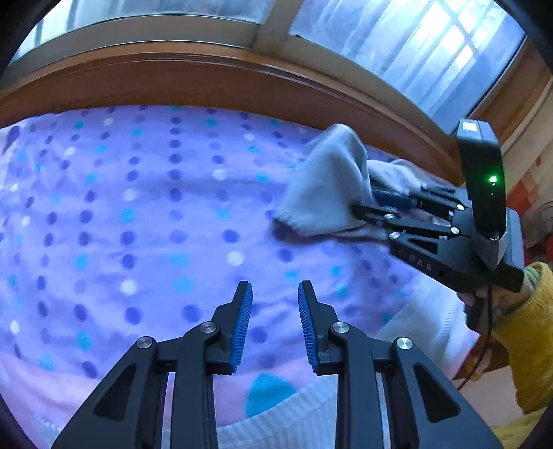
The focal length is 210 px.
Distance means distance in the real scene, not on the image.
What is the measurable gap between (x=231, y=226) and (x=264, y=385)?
128 mm

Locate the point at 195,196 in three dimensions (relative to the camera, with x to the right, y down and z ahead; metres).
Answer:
(-0.070, -0.031, 0.176)

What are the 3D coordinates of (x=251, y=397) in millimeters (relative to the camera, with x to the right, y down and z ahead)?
(-17, 112, 111)

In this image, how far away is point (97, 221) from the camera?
0.129m

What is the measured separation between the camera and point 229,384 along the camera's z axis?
0.112 meters

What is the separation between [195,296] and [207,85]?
0.250 m

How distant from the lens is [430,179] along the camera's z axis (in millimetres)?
459

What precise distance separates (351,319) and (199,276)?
133mm

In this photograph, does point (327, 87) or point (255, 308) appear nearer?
point (255, 308)

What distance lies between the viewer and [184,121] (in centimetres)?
21.3

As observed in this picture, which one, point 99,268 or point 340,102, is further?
point 340,102

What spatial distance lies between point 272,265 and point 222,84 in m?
0.235

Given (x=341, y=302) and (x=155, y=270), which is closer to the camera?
(x=155, y=270)

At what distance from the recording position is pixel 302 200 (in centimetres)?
18.8

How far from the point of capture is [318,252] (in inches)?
7.63

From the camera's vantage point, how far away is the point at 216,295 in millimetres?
143

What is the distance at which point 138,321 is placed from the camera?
11.2cm
